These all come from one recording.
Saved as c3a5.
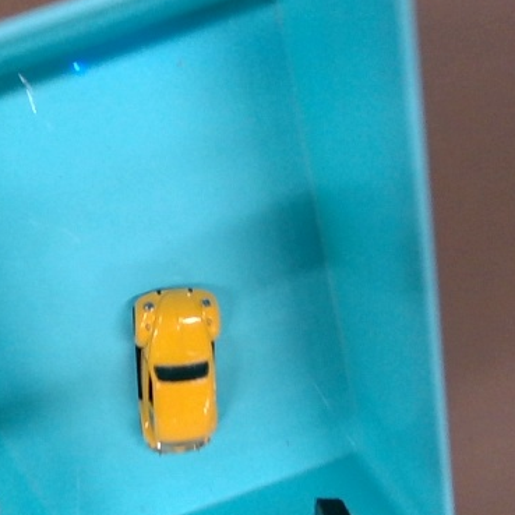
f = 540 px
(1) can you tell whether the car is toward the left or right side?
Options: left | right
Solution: left
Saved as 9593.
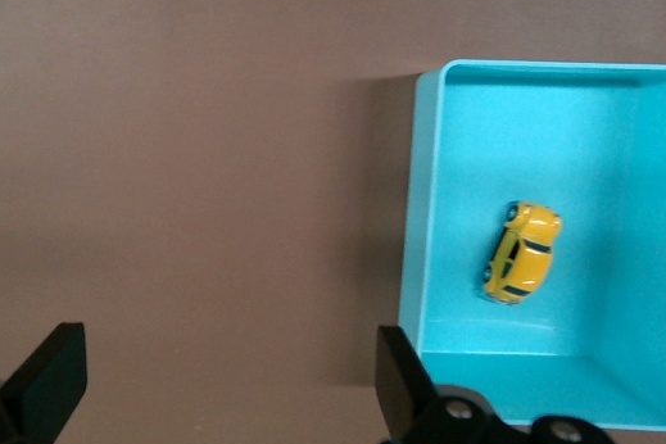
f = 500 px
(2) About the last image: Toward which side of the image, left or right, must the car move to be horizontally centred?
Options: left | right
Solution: left
